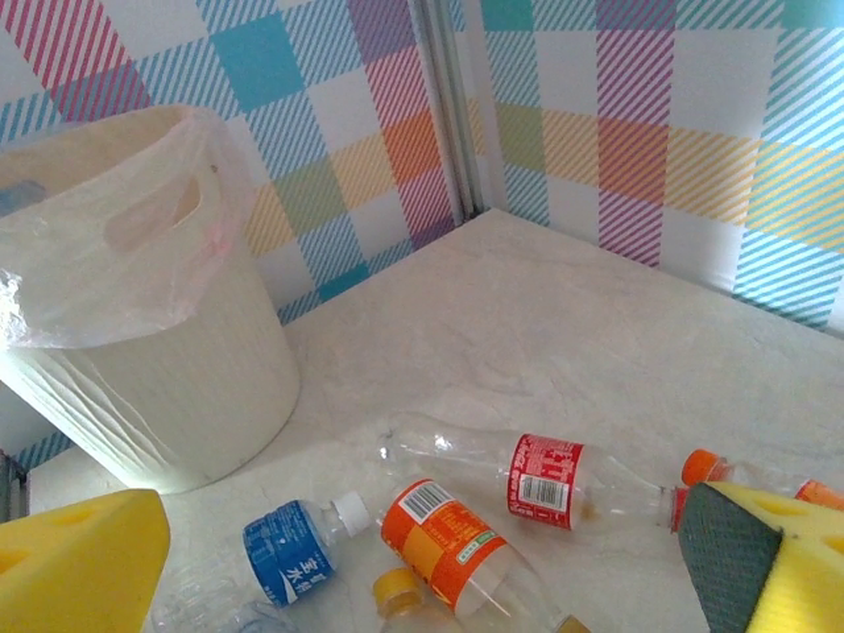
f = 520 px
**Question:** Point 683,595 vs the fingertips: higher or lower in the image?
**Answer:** lower

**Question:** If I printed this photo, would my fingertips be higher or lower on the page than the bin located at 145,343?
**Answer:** lower

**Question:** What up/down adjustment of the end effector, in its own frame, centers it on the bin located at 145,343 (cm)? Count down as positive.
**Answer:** 12.0

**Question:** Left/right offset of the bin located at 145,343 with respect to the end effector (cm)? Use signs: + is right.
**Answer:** -21.1

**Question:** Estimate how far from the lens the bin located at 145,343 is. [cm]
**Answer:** 39.7

